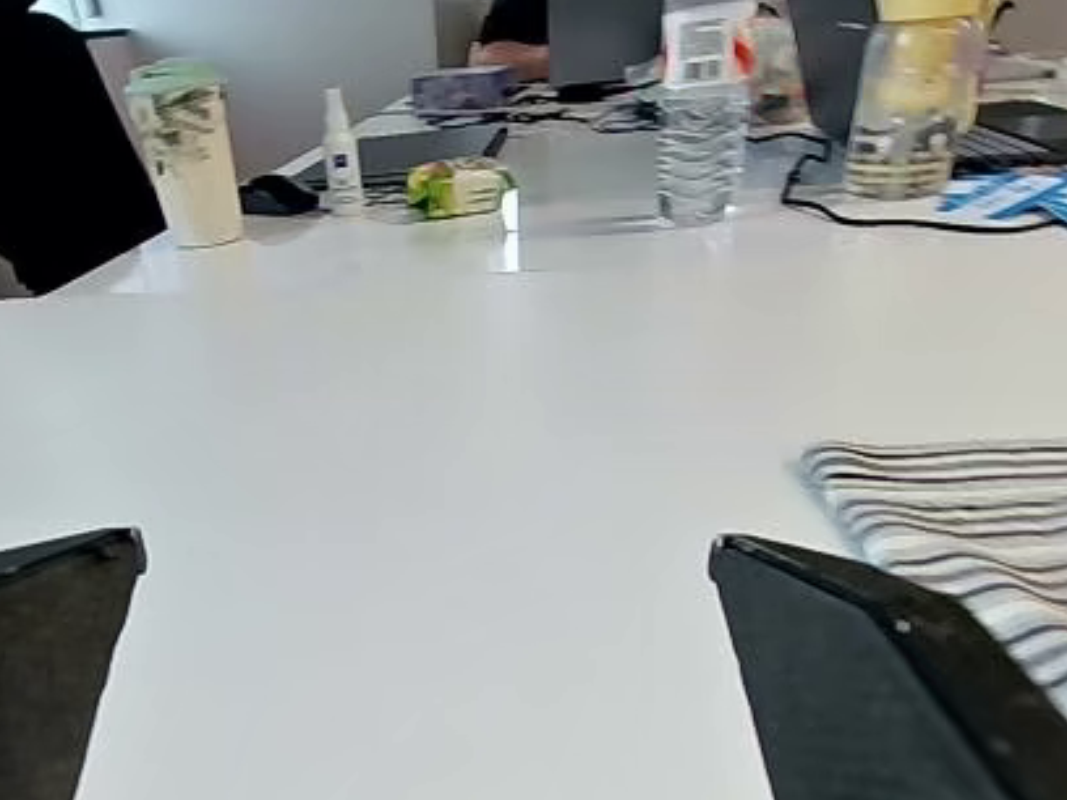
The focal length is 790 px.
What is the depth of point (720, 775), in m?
0.212
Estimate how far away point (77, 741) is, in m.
0.083
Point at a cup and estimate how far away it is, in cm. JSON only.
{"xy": [189, 147], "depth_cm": 72.4}
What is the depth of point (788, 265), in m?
0.550
